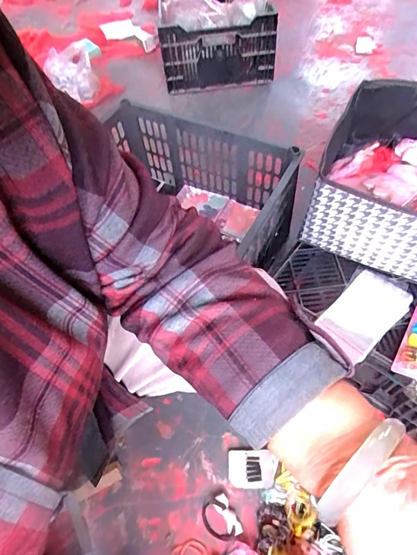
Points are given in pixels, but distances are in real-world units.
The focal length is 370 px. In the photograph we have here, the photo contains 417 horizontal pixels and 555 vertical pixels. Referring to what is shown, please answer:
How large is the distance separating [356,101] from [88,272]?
2.193ft

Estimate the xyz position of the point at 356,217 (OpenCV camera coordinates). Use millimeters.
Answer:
(239, -96, 597)

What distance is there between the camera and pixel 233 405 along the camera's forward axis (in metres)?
0.25

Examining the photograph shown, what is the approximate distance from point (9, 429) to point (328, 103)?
1466mm

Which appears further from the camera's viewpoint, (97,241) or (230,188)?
(230,188)

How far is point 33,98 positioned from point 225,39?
4.791 feet

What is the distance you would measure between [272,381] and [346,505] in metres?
0.08

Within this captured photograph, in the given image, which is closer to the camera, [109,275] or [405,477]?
[405,477]

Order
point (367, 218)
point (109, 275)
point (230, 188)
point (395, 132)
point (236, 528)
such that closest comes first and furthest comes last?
point (109, 275) < point (367, 218) < point (236, 528) < point (395, 132) < point (230, 188)

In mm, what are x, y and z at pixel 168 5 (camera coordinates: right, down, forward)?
(-170, -1160, 1581)

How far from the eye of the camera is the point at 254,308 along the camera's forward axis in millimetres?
264

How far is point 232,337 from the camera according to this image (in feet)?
0.84

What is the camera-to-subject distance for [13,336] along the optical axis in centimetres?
21.0

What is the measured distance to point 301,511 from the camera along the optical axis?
644mm

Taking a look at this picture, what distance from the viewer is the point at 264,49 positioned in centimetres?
140.8

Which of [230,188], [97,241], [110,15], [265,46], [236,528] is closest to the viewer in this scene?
[97,241]

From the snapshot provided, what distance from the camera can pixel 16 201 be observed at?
209 mm

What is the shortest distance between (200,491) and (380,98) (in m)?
0.82

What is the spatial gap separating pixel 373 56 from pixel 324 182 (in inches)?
49.73

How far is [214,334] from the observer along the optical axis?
0.857 ft

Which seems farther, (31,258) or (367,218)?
(367,218)

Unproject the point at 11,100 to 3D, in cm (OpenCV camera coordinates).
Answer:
(-9.7, -8.7, 18.2)

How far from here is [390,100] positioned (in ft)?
2.35
